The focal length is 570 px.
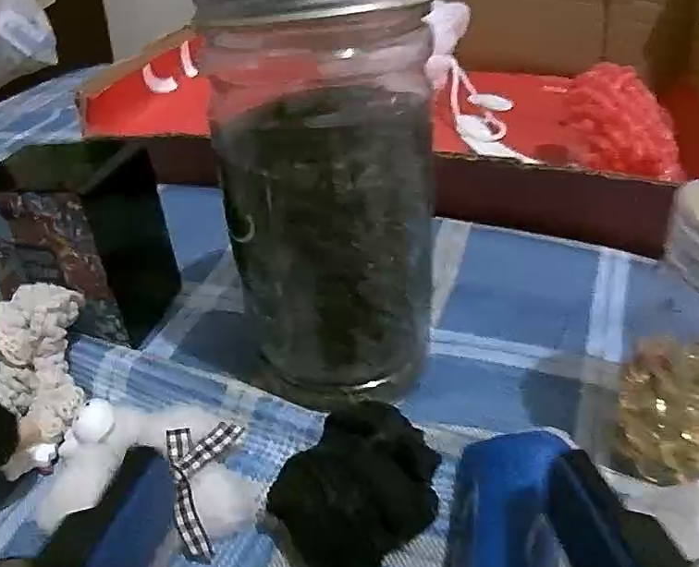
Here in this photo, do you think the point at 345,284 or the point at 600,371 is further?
the point at 600,371

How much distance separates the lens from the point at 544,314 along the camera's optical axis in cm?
19.9

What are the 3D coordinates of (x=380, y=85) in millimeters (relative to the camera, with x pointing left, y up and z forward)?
(-7, 43, 118)

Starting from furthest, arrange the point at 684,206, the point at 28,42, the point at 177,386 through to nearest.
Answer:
the point at 28,42 → the point at 177,386 → the point at 684,206

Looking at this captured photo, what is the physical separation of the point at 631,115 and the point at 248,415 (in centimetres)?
21.3

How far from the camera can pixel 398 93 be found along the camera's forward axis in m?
0.122

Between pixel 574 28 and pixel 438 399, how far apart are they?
1.179 ft

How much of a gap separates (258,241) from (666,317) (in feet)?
0.333

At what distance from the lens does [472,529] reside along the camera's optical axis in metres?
0.122

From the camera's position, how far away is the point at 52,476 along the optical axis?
0.153 metres

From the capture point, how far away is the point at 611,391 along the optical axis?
0.552 ft

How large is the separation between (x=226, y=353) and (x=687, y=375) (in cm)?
14.6

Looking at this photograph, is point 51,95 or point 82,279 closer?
point 82,279

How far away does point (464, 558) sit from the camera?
0.390 feet

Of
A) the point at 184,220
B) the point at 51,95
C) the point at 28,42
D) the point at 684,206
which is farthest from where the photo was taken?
the point at 28,42

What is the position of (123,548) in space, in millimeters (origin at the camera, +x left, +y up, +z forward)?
(38, -44, 83)

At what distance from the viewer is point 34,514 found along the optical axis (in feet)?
0.461

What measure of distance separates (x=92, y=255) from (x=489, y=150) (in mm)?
221

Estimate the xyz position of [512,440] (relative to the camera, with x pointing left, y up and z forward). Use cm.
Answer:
(-4.2, -4.0, 13.8)

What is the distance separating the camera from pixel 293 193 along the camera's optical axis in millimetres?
128

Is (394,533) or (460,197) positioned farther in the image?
(460,197)

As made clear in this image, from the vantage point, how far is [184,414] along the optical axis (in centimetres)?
16.0

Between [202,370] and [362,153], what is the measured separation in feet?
0.335
